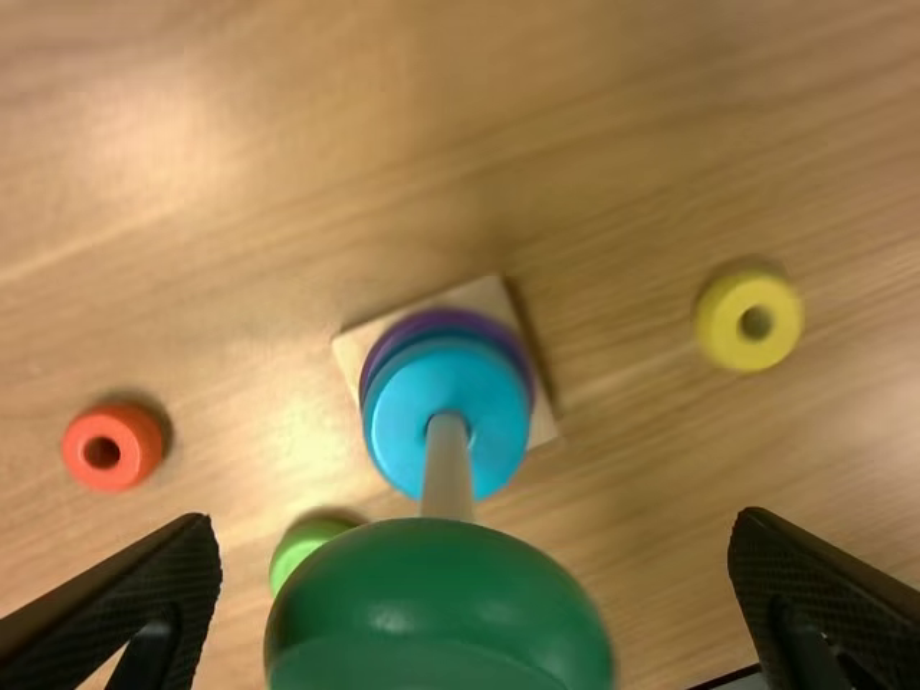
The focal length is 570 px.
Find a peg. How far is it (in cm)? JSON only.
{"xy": [447, 472], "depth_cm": 15.6}
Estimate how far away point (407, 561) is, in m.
0.08
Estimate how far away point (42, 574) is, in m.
0.29
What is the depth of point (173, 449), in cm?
28.4
